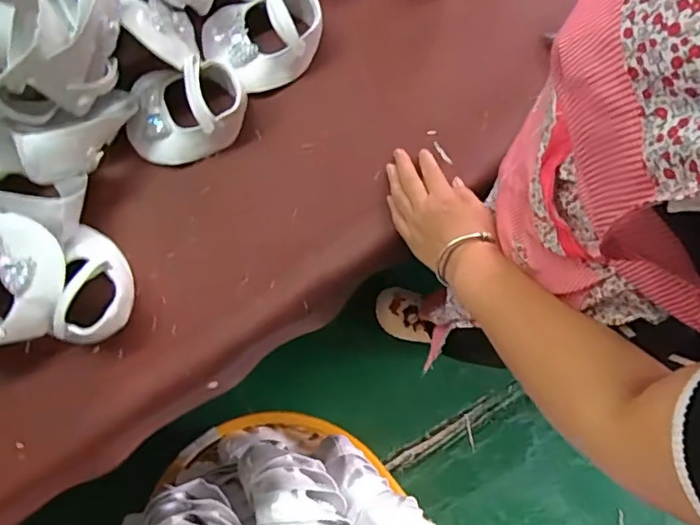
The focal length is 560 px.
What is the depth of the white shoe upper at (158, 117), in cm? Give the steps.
Opposite edges: (127, 123), (243, 123)
Physical size ≈ 13.1 cm
Size in pixels = 243 - 127 = 116 px
Distance from the camera = focal length × physical size / size in pixels = 560 × 13.1 / 116 = 63.2 cm
